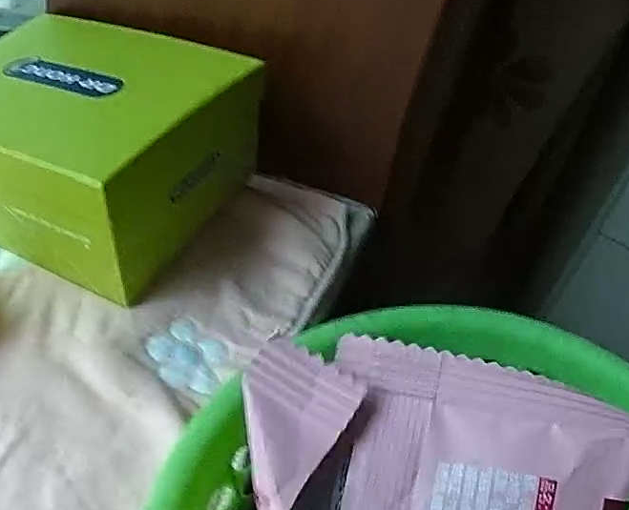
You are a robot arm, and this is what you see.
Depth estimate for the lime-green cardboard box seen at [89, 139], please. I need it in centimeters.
27.9
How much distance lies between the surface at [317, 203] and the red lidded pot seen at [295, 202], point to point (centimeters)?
can't see any red lidded pot
